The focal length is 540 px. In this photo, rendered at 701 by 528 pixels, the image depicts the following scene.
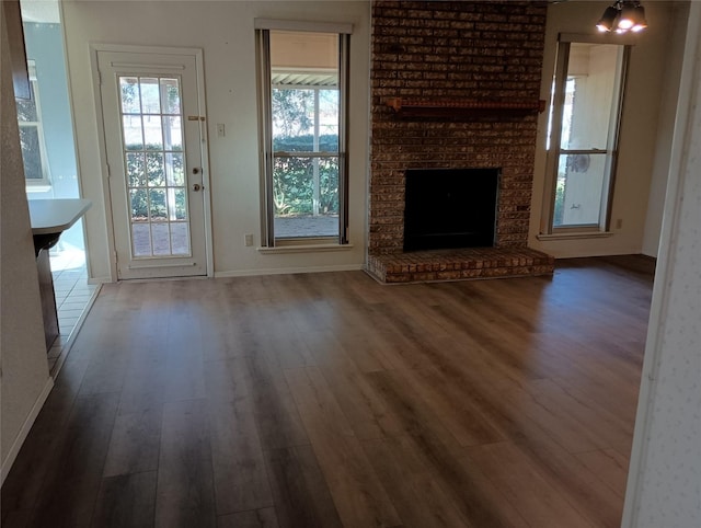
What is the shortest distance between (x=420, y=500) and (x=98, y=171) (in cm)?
411

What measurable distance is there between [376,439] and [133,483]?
103cm

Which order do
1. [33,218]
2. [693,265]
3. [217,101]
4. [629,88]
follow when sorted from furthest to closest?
[629,88] > [217,101] > [33,218] > [693,265]

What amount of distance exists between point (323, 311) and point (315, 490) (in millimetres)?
2210

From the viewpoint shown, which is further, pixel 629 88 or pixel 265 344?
pixel 629 88

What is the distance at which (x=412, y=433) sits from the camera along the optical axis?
8.19ft

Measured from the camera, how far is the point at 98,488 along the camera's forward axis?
2.08m

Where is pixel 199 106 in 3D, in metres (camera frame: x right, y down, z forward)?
(-1.37, -1.43, 4.88)

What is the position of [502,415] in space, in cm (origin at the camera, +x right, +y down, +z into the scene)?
(75, 75, 266)

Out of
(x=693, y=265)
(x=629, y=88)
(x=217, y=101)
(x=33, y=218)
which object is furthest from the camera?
(x=629, y=88)

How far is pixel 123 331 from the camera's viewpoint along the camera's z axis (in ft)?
12.3

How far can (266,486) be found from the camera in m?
2.10

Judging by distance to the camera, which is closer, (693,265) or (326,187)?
(693,265)

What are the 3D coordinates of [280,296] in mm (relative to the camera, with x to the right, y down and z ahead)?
(-602, 279, 4637)

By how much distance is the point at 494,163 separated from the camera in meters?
5.61

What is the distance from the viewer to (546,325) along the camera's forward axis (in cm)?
396

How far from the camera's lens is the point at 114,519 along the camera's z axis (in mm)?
1909

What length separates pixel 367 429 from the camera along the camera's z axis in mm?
2523

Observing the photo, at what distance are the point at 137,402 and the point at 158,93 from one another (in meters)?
3.08

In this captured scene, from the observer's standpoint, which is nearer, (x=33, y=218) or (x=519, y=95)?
(x=33, y=218)

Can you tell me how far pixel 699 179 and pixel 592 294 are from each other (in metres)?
4.24

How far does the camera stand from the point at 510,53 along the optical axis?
540 centimetres

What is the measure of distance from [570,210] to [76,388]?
17.6 feet
